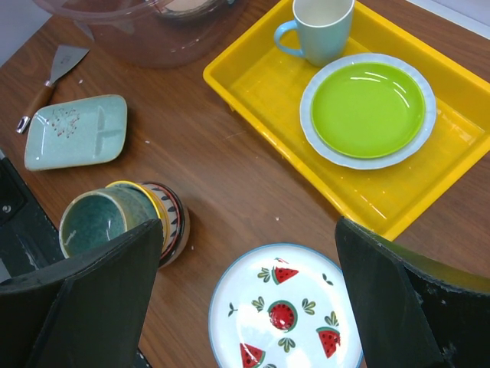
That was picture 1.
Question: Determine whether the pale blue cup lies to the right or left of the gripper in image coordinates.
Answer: right

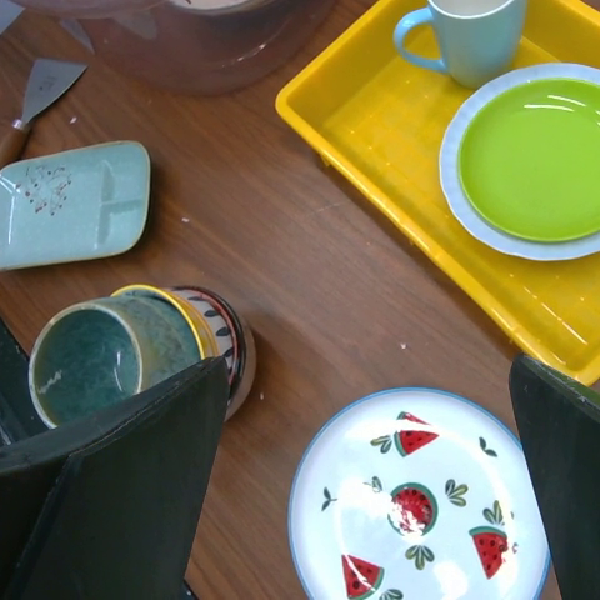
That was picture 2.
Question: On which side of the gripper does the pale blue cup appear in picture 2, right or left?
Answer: right

